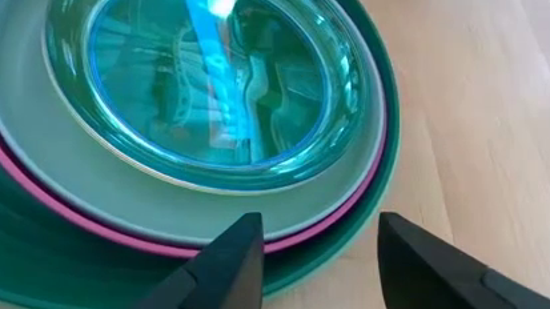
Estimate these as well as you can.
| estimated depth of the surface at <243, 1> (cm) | 23.0 |
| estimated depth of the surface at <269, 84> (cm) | 21.8 |
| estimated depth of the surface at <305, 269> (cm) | 16.9 |
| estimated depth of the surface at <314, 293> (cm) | 20.9 |
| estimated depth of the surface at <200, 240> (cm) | 15.5 |
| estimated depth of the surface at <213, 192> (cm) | 16.9 |
